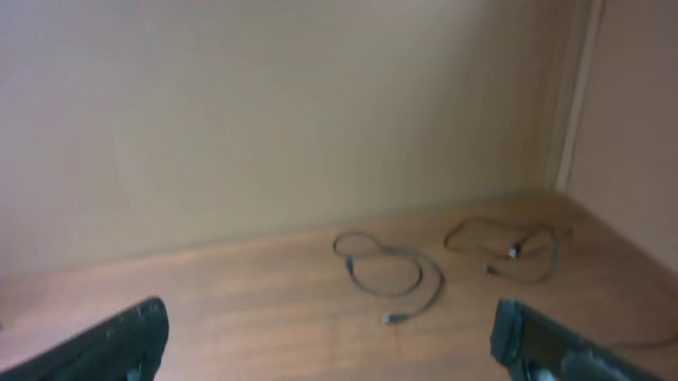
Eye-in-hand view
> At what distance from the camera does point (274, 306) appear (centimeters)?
About 65.4 centimeters.
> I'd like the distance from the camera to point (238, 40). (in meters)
About 0.665 meters.
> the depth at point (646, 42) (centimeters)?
About 56.5 centimeters.
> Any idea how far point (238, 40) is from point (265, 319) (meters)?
About 0.533 meters.
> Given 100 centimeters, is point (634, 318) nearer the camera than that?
Yes.
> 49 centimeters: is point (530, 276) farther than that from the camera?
Yes.
